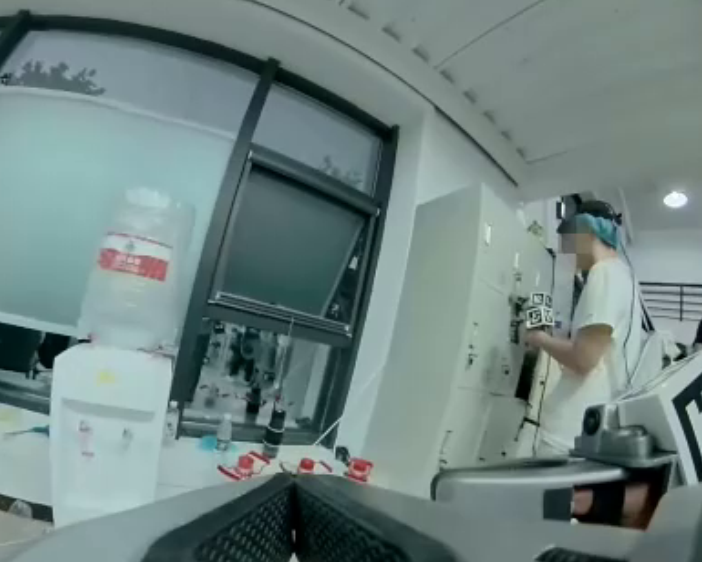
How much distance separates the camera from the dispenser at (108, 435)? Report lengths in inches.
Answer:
About 17.8 in from the camera.
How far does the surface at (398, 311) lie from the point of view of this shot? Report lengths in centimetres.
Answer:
Maybe 146.2 cm.
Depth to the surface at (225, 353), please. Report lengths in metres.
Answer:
Depth: 1.340 m.
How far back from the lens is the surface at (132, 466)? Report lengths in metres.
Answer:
I'd say 0.470 m.
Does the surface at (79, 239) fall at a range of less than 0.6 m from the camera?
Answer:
no
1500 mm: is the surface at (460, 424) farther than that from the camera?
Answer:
no
